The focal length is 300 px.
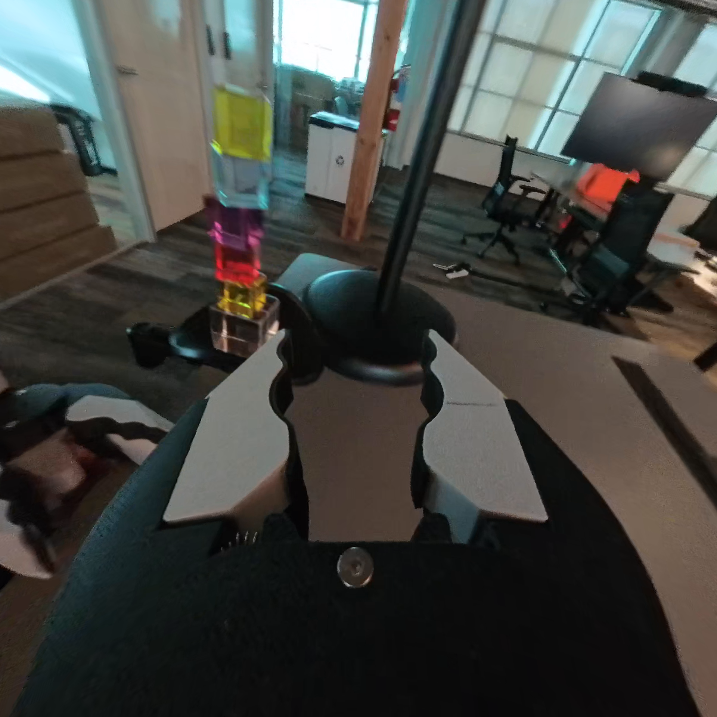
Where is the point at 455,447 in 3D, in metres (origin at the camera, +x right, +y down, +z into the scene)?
(0.025, 0.023, 0.076)

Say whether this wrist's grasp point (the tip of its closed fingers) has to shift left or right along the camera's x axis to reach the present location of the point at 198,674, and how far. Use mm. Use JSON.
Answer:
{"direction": "left", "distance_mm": 21}

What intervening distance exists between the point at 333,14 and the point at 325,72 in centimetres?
65.1

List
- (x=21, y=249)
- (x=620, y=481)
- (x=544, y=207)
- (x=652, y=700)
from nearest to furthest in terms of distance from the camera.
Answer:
(x=652, y=700) < (x=620, y=481) < (x=21, y=249) < (x=544, y=207)

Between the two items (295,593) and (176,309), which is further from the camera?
(176,309)

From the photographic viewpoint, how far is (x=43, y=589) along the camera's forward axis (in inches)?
7.05

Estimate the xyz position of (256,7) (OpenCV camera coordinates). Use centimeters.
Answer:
(-91.9, -315.8, 270.7)

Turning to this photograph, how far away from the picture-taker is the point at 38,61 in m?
2.310

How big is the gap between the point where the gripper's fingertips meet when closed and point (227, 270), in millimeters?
103

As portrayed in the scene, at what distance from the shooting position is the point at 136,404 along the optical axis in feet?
0.712

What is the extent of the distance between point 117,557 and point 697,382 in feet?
2.503

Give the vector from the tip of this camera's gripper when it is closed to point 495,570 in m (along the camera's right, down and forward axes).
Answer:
(0.023, 0.049, -0.104)

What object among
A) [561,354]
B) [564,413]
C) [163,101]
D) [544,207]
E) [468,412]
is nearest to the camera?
[468,412]

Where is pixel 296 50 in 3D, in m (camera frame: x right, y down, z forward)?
(-0.980, -4.854, 4.742)

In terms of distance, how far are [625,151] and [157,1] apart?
593.9 cm

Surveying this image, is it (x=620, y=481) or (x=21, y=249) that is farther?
(x=21, y=249)

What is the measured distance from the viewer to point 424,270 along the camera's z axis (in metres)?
2.698

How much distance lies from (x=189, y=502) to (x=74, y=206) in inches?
92.79

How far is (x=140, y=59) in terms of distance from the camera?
1.764 metres

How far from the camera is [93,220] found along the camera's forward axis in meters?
1.772

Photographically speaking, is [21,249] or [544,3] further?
[544,3]

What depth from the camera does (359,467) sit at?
277 mm

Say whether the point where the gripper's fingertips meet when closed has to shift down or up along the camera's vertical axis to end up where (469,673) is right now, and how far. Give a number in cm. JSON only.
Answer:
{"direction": "down", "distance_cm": 5.5}

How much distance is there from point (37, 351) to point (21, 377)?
0.158 m

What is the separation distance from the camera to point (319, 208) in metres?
3.368

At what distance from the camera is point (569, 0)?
183.66 inches

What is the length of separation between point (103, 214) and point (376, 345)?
2.968 metres
